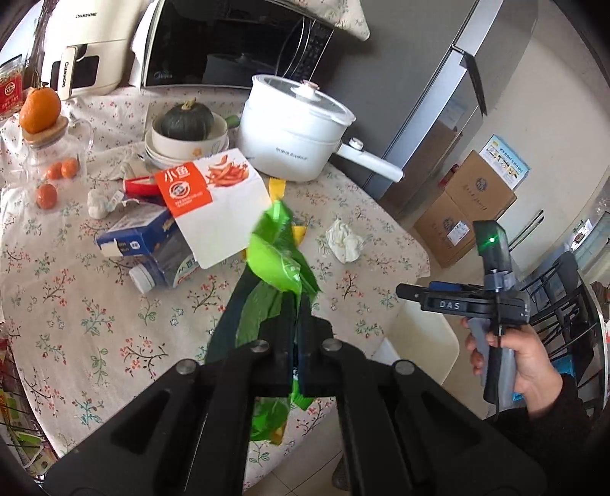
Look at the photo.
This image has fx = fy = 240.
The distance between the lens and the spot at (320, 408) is 223 millimetres.
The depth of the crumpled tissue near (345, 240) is 369 millimetres.
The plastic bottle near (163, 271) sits 219 millimetres from the camera.
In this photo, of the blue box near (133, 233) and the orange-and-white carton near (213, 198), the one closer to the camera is the blue box.
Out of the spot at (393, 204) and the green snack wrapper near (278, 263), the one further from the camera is the spot at (393, 204).
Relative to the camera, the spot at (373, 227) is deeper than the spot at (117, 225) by 288 millimetres.
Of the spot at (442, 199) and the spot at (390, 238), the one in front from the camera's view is the spot at (390, 238).
